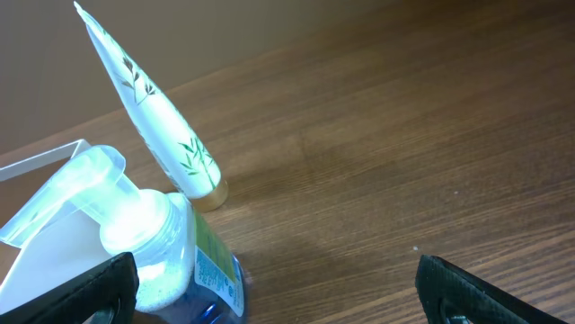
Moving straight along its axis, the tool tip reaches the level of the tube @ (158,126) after six inches.
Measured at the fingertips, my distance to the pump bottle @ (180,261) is three inches.
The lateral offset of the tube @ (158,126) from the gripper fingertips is four inches to the left.
